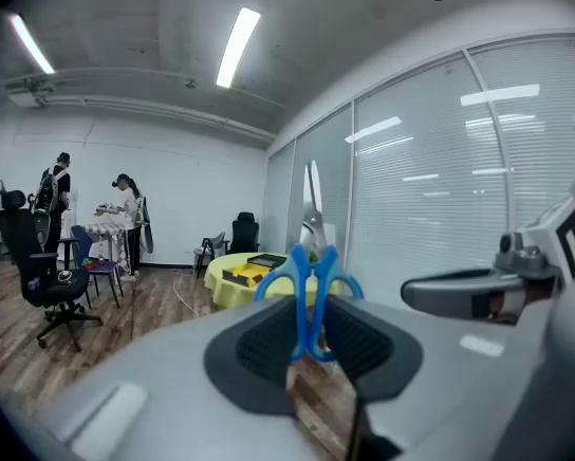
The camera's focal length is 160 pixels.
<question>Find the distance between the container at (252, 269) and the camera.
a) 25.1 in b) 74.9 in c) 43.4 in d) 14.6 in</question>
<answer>c</answer>
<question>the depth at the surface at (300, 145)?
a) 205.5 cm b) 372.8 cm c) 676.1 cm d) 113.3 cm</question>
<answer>a</answer>
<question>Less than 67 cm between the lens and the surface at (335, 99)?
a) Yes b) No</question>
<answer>b</answer>
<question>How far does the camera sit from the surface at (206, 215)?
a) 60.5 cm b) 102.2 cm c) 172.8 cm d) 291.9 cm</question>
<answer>d</answer>
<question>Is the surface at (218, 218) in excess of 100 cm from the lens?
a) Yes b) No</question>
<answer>a</answer>
